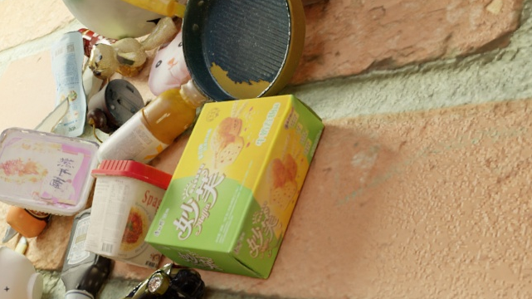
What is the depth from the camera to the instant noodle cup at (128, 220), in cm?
101.0
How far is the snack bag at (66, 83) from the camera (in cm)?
138.2
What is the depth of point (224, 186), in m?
0.88
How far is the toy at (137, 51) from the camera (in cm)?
123.8
